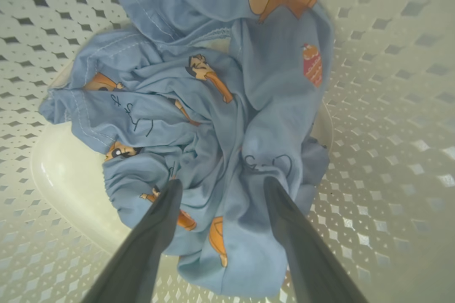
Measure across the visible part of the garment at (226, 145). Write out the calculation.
Physical size: about 18.5 cm
Edge pixels: (82, 140), (325, 150)
Size in pixels = sqrt((325 - 82)^2 + (150 - 140)^2) = 243 px
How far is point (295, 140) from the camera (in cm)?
10.2
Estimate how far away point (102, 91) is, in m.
0.15
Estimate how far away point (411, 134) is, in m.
0.11
